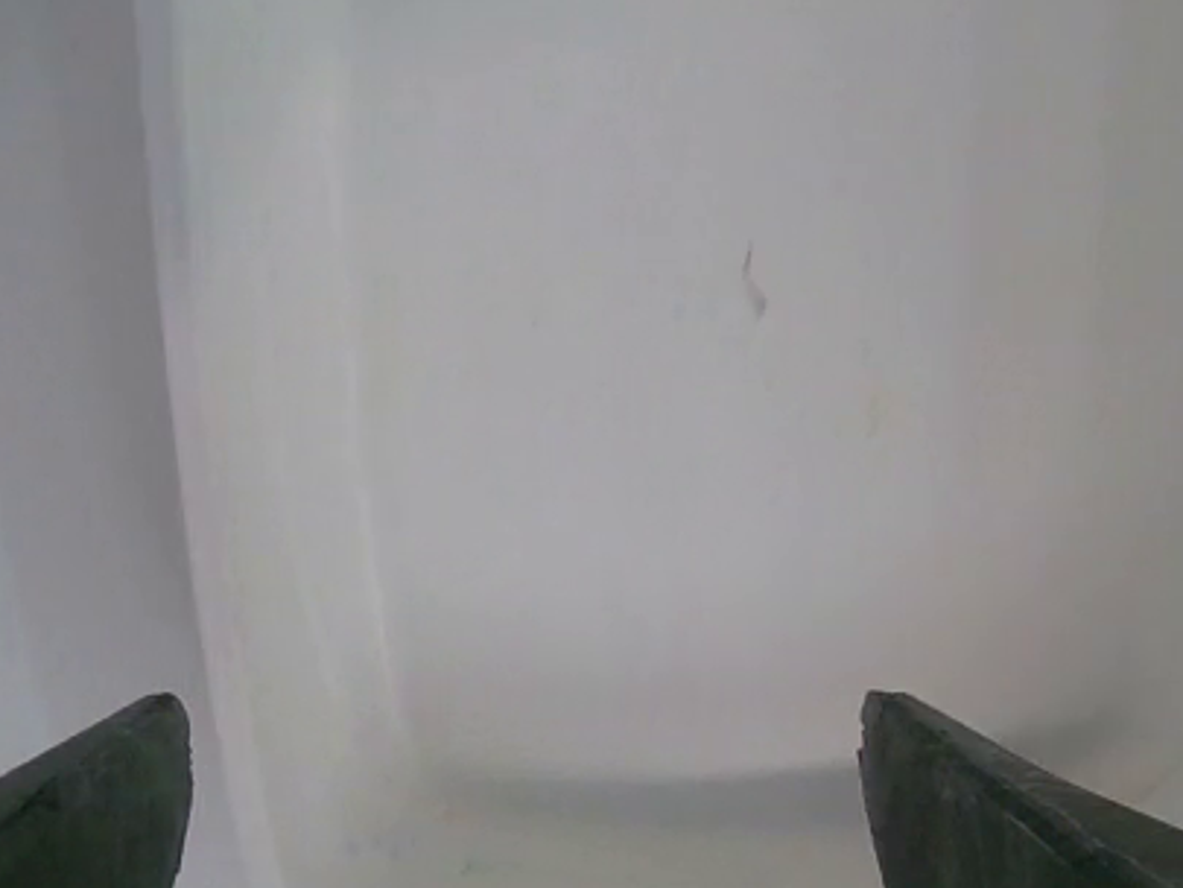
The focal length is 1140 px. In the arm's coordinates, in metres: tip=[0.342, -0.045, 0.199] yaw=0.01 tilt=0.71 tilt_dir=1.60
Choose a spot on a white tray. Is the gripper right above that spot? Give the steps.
White tray: at (737, 302)
Going straight down, the gripper lands at: (541, 538)
Offset right in the picture ~ 0.055 m
Offset up in the picture ~ 0.065 m
Picture right, in the arm's axes = (cos(yaw), sin(yaw)) = (cos(0.01), sin(0.01)) = (1.000, 0.010)
Picture up, in the arm's axes = (-sin(yaw), cos(yaw)) = (-0.010, 1.000)
Move = offset right * picture right + offset up * picture up = 0.055 * (1.000, 0.010) + 0.065 * (-0.010, 1.000) = (0.054, 0.066) m
Goal = tip + move = (0.342, -0.045) + (0.054, 0.066) = (0.396, 0.021) m
Length of the move = sqrt(0.054**2 + 0.066**2) = 0.085 m
Lined up (within 0.02 m)? 0.085 >= 0.02, so no
